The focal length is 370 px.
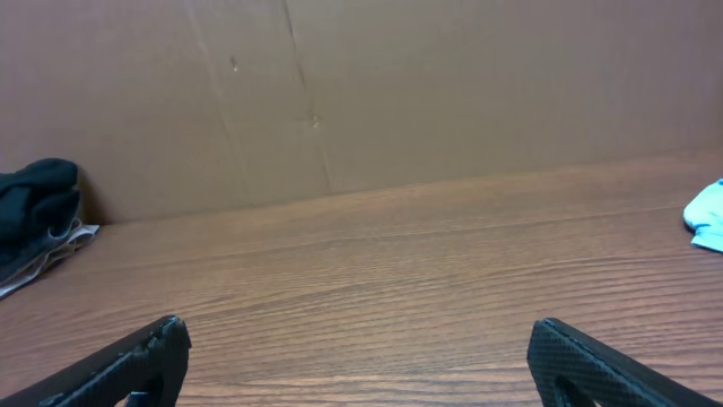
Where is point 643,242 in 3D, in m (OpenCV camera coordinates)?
(0.307, 0.044, 0.391)

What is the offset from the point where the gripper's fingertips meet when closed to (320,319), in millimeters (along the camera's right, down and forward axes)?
(-39, 85, 279)

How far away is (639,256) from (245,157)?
0.564m

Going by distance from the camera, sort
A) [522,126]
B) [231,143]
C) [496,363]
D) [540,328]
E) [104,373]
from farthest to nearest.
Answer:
[231,143], [522,126], [496,363], [540,328], [104,373]

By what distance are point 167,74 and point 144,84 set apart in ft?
0.154

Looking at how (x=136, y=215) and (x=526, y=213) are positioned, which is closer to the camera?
(x=526, y=213)

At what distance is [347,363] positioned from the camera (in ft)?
1.040

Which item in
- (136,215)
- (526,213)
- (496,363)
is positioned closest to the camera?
(496,363)

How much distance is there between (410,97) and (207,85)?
322mm

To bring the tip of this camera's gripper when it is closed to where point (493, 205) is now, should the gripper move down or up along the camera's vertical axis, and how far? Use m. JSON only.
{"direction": "up", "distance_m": 0.030}

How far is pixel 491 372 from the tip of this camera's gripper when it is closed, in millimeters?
238

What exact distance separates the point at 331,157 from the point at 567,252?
37.6 centimetres

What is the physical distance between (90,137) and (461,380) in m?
0.700

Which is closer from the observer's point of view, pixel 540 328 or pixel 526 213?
pixel 540 328

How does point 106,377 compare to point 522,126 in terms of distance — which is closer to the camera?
point 106,377

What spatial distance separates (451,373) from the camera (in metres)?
0.290

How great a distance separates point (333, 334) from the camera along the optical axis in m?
0.352

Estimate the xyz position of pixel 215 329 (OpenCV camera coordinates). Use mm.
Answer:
(-152, 135, 388)

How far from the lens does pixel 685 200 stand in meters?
0.449

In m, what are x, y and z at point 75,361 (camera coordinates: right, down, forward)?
(-0.297, 0.167, 0.380)

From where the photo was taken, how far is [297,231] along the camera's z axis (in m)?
0.555

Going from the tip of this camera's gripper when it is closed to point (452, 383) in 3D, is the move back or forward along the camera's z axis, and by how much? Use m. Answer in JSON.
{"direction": "forward", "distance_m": 0.187}

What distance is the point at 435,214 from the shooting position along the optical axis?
0.528 metres

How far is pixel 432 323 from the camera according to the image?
0.341m

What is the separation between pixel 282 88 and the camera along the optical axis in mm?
573

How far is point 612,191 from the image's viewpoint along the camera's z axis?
1.637 ft

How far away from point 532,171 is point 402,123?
22.8cm
